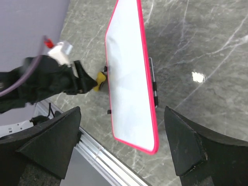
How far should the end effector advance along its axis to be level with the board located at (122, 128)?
0.093 m
